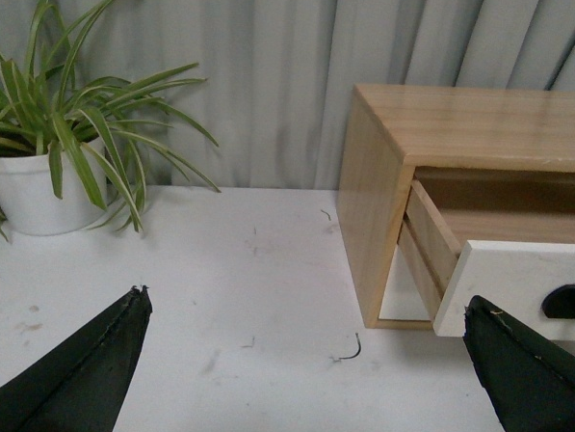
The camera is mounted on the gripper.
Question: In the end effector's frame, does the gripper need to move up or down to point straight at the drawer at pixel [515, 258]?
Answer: down

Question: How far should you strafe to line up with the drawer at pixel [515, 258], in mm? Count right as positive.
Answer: +142

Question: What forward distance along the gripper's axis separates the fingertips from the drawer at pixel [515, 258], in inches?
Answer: 4.2

